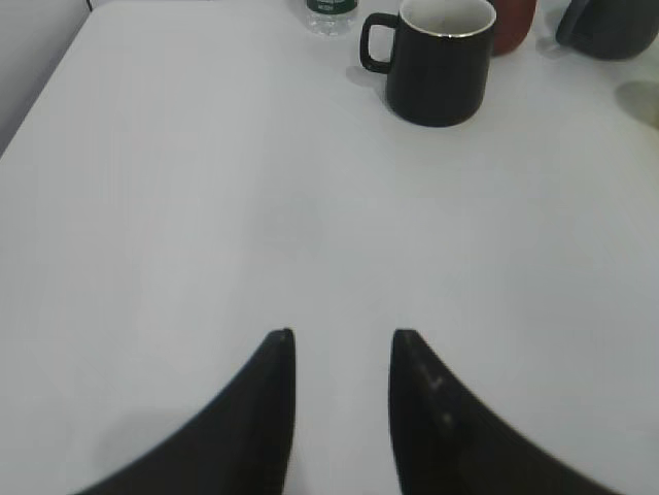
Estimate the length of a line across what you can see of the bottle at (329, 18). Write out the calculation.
Physical span ≈ 5.4 cm
Edge pixels: (307, 18), (355, 18)
Span in pixels = 355 − 307 = 48 px
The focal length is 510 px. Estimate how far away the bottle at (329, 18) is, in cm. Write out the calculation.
Distance = focal length × physical span ÷ span in pixels = 510 × 5.4 ÷ 48 = 57.4 cm
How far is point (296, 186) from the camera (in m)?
0.41
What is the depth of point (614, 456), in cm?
27.1
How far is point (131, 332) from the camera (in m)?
0.32
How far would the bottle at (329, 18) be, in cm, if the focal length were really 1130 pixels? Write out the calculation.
Distance = focal length × physical span ÷ span in pixels = 1130 × 5.4 ÷ 48 = 127.1 cm
